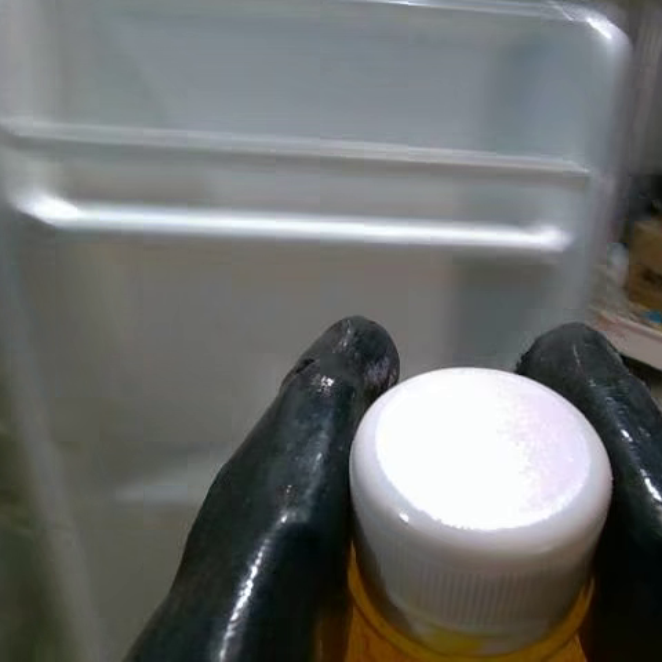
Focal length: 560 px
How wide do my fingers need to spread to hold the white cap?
Roughly 27 mm

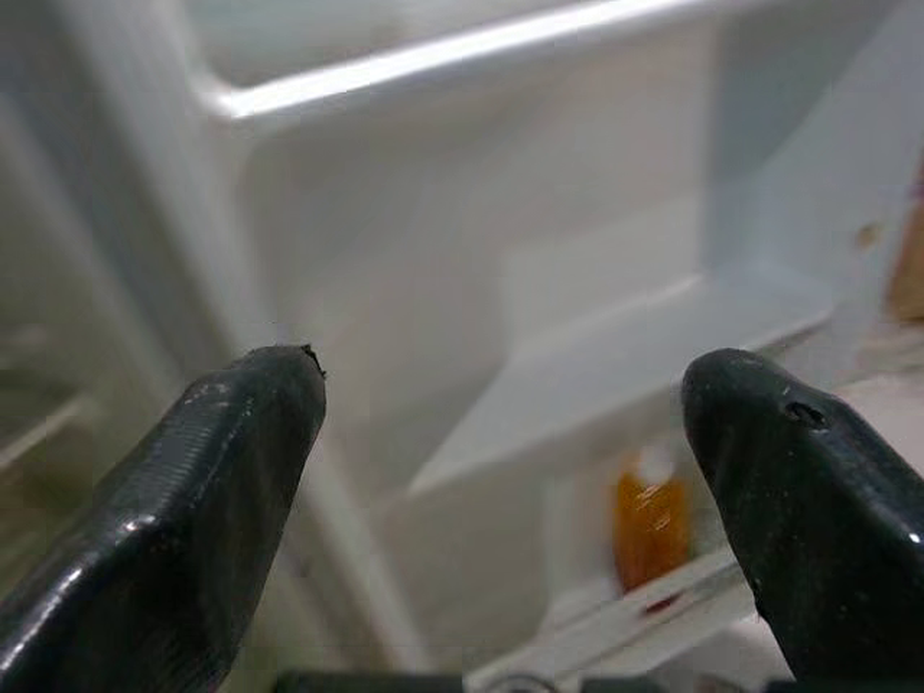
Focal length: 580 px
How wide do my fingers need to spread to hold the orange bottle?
Roughly 63 mm

